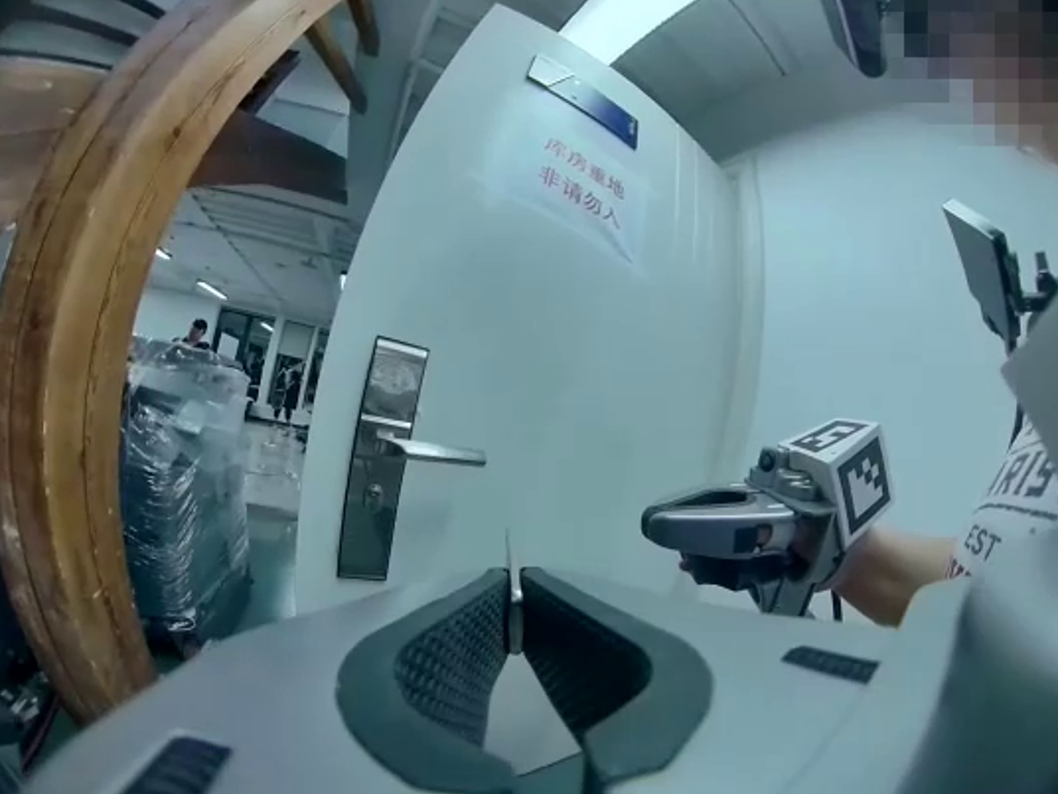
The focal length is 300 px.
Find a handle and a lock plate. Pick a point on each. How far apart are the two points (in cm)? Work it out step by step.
Handle: pixel (433, 449), depth ≈ 34.4 cm
Lock plate: pixel (370, 494), depth ≈ 37.4 cm
Offset across the image ≈ 11.8 cm
Depth offset = 37.4 - 34.4 = 3.0 cm
Total distance = √(offset across the image² + depth offset²) = √(11.8² + 3.0²) = 12.2 cm
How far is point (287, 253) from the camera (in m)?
2.528
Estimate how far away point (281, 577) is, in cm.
135.5
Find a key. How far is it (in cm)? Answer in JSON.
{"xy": [514, 603], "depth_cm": 9.6}
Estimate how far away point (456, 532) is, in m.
0.438
